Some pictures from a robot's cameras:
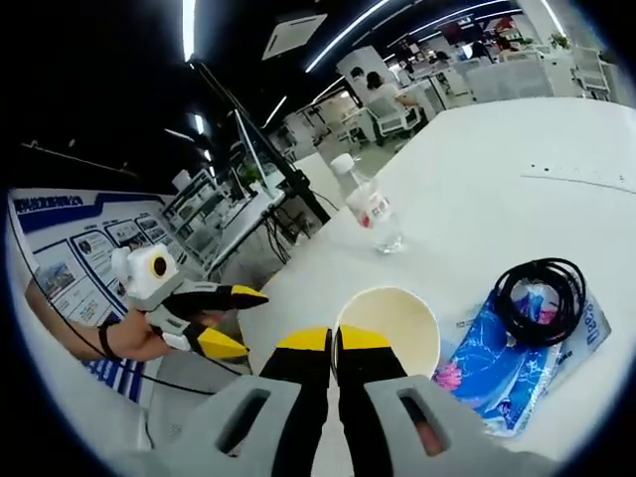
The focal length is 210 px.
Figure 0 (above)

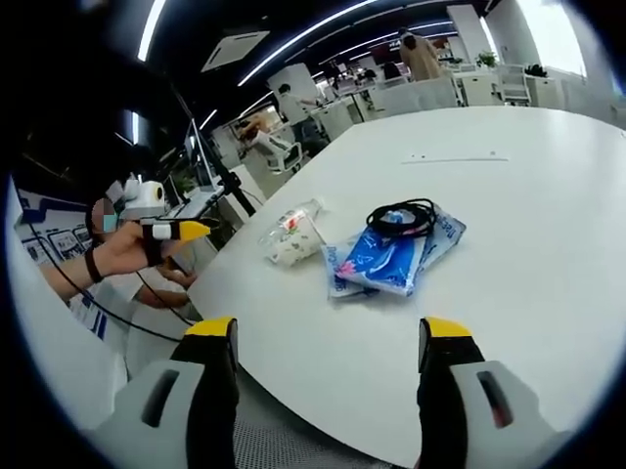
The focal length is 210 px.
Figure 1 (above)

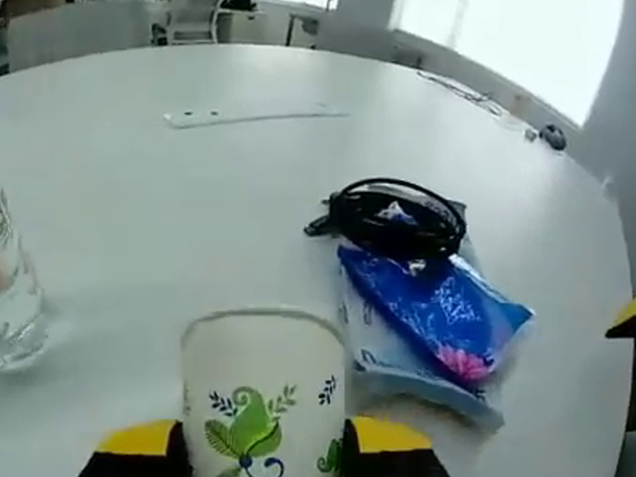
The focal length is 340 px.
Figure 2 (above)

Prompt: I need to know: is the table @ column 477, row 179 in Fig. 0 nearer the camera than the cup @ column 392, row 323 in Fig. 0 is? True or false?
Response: False.

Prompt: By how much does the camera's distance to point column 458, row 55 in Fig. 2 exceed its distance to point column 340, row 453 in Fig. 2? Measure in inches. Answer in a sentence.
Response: The range offset of point column 458, row 55 in Fig. 2 beyond point column 340, row 453 in Fig. 2 is 81.6 in.

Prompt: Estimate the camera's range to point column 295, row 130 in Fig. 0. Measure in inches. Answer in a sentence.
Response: Point column 295, row 130 in Fig. 0 appears at a camera distance of 183.7 in.

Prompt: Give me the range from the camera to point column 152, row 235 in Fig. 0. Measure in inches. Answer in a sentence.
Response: Point column 152, row 235 in Fig. 0 lies at roughly 110.0 in from the camera.

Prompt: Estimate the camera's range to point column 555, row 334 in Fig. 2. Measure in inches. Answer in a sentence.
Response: Looking through the camera, point column 555, row 334 in Fig. 2 is about 10.2 in away.

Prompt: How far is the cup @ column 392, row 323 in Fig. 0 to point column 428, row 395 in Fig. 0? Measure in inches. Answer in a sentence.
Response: A string stretched from the cup @ column 392, row 323 in Fig. 0 to point column 428, row 395 in Fig. 0 would measure 2.9 in.

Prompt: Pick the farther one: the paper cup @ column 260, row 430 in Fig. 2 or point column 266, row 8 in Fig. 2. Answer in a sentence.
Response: Between the paper cup @ column 260, row 430 in Fig. 2 and point column 266, row 8 in Fig. 2, the more distant from the lens is point column 266, row 8 in Fig. 2.

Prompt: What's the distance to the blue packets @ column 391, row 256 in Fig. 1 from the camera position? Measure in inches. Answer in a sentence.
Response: The blue packets @ column 391, row 256 in Fig. 1 sits 10.3 in from the camera.

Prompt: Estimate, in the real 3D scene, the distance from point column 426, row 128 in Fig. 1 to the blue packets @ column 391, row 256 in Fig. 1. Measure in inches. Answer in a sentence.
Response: A straight line from point column 426, row 128 in Fig. 1 to the blue packets @ column 391, row 256 in Fig. 1 would be 24.6 in long.

